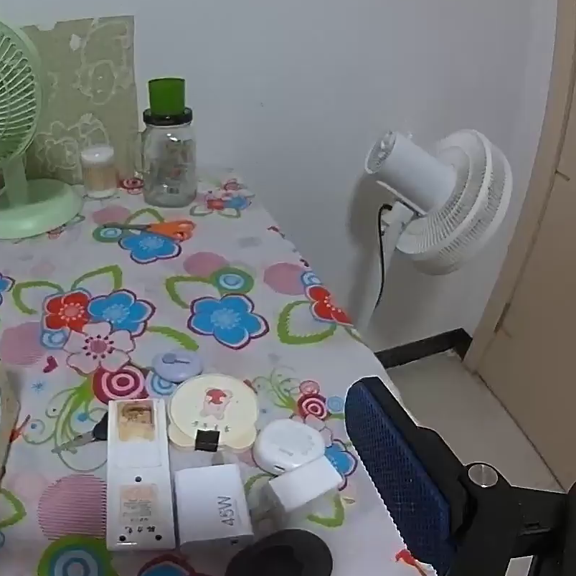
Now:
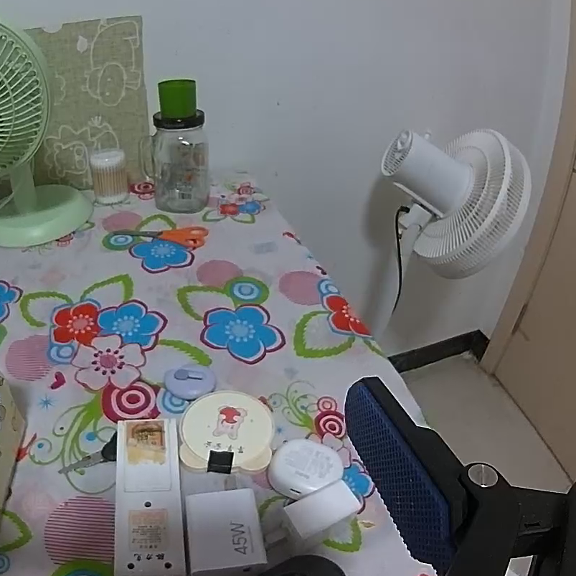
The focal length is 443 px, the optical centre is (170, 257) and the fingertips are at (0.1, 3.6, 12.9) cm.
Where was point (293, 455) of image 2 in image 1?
[277, 434]
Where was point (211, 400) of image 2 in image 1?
[198, 383]
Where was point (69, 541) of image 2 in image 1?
[62, 517]
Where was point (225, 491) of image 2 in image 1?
[212, 466]
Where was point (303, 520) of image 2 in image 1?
[287, 494]
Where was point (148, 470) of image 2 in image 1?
[137, 447]
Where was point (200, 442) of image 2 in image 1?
[188, 421]
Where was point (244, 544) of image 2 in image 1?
[231, 516]
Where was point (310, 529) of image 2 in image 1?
[294, 502]
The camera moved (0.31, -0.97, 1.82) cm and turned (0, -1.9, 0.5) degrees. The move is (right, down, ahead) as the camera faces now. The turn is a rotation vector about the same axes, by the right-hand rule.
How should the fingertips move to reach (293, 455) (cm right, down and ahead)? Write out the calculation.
In image 1: (277, 434)
Lens distortion: too large to triangulate
Depth by eye: about 28.4 cm
Right of the camera: about 8.8 cm
Down from the camera: about 14.1 cm
Offset = (right, down, depth) - fingertips = (8.8, 14.1, 28.4) - (0.1, 3.6, 12.9) = (8.7, 10.5, 15.5) cm
Between the fingers? no
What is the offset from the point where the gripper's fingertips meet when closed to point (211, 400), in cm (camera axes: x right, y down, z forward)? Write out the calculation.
In image 1: (198, 383)
Lens distortion: too large to triangulate
Depth by eye: about 34.8 cm
Right of the camera: about 3.4 cm
Down from the camera: about 11.7 cm
Offset = (right, down, depth) - fingertips = (3.4, 11.7, 34.8) - (0.1, 3.6, 12.9) = (3.3, 8.1, 21.9) cm
Between the fingers? no
